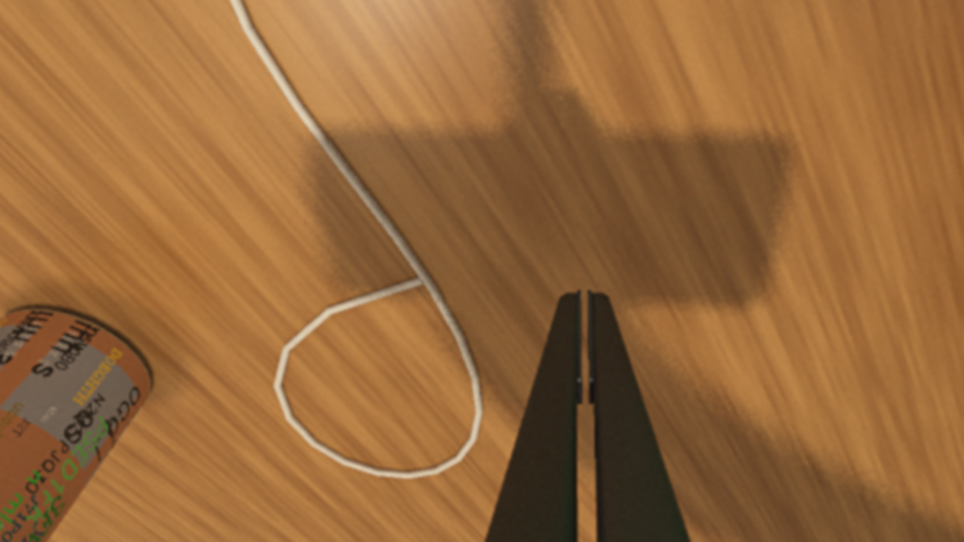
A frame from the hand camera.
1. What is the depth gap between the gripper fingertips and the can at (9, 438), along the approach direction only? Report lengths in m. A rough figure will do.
around 0.04 metres
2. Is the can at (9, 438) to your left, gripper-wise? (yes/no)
yes
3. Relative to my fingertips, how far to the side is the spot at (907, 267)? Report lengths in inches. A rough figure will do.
5 inches to the right
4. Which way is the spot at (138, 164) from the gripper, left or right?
left
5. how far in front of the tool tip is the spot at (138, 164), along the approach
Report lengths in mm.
around 118 millimetres
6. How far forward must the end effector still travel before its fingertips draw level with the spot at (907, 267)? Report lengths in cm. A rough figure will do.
around 9 centimetres
